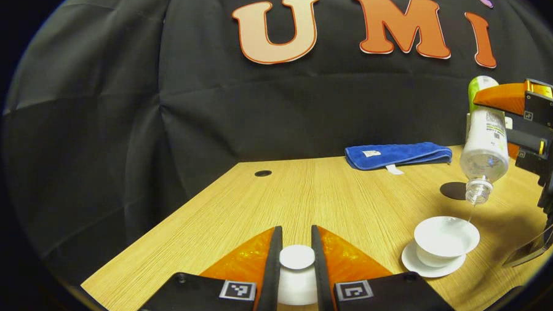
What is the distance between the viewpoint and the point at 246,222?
1.123ft

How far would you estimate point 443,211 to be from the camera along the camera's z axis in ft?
0.828

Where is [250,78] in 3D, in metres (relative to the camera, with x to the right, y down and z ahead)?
(-0.096, -0.300, 0.629)

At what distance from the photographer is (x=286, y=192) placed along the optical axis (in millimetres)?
472

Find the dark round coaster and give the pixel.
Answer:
[454,190]

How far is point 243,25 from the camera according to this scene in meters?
0.555

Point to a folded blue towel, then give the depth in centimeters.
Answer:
(399, 156), 54.1 centimeters

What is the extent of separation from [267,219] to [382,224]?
20.6cm

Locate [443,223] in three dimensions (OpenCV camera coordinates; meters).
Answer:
(0.198, 0.099, 0.160)

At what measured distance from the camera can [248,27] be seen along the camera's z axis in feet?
1.828

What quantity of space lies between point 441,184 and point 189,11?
42.08 inches

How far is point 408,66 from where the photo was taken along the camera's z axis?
486mm

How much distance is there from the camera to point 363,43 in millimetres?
500

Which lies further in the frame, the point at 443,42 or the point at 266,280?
the point at 443,42

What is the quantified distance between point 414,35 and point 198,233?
856mm

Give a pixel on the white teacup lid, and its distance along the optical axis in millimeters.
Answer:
(297, 259), 104 millimeters

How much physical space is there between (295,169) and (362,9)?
2.232 feet

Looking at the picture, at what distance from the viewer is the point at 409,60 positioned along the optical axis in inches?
18.65

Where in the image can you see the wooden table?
(331, 198)

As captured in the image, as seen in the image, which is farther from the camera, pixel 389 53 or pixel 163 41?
pixel 163 41

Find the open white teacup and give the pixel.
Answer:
(446, 235)
